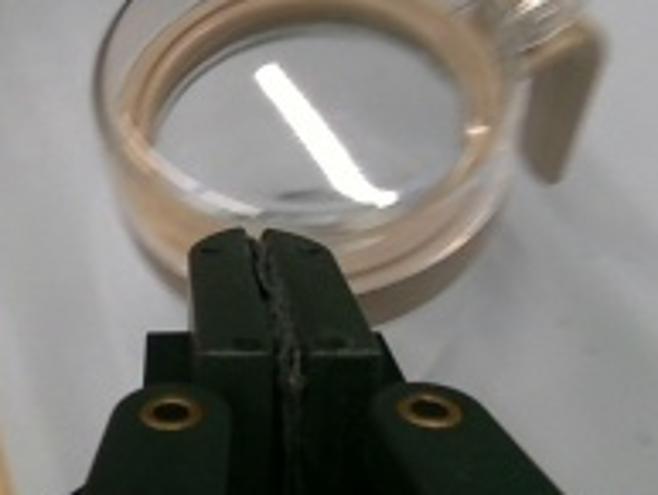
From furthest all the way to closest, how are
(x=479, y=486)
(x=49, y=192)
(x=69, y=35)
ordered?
(x=69, y=35) > (x=49, y=192) > (x=479, y=486)

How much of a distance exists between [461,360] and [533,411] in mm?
22

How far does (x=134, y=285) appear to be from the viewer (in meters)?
0.231

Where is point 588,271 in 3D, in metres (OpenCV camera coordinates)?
(0.073, 0.007, 0.231)

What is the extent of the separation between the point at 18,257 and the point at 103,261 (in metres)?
0.030

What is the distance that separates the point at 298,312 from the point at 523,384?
147 millimetres

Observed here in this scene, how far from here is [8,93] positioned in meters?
0.266

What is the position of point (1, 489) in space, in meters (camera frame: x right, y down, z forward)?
(-0.098, 0.073, 0.209)

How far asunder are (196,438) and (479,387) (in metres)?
0.162

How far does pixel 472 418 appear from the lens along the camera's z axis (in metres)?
0.071

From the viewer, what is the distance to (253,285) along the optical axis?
0.092 meters

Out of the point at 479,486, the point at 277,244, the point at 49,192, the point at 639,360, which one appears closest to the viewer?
the point at 479,486

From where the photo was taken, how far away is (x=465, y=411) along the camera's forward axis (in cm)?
7.2

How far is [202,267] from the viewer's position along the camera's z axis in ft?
0.315

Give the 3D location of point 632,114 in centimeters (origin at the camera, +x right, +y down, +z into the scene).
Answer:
(9.4, -4.2, 25.5)

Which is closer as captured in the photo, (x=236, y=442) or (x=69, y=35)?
(x=236, y=442)

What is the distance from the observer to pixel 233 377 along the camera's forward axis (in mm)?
76

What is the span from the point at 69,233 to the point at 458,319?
0.126 metres

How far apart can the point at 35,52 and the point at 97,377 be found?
0.450 ft

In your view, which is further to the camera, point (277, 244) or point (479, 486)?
point (277, 244)

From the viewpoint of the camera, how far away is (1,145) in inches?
10.08

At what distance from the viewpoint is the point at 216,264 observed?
0.097 meters

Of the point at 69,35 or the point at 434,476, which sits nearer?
the point at 434,476
